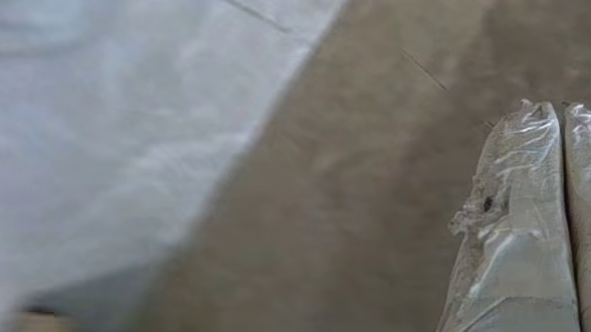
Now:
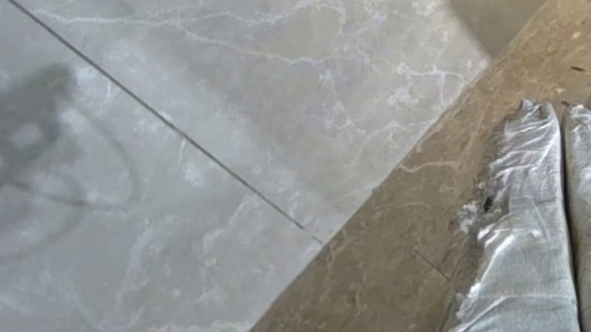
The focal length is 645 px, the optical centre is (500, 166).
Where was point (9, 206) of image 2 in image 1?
out of view
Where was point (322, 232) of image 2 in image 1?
[307, 32]
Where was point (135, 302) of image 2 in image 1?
[124, 124]
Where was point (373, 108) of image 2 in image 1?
out of view
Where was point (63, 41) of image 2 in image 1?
out of view
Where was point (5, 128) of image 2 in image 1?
out of view
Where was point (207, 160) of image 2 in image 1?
out of view
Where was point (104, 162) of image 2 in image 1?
out of view
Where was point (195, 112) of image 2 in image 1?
out of view
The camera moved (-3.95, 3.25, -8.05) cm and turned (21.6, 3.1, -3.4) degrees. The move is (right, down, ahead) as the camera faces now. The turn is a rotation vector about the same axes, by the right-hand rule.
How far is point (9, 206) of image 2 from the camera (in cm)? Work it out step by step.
Same point in image 1: out of view, so can't triangulate
Estimated depth ≈ 64.9 cm
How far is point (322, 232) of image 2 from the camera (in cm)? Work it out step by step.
Same point in image 1: (307, 32)
Lens distortion: small
With the camera's turn undone = (307, 32) rotated by (-21.6, -3.1, 3.4) degrees = (271, 265)
Disparity in x = 271 - 322 = -51 px
Pixels from centre = 271 - 500 = -229 px
Depth = (focal length × move right - pixels from centre × move ahead) / disparity = (645 × (-3.95) - (-229) × (-8.05)) / (-51) = (-2547.75 - 1843.45) / (-51) = -4391.2 / (-51) = 86.1 cm
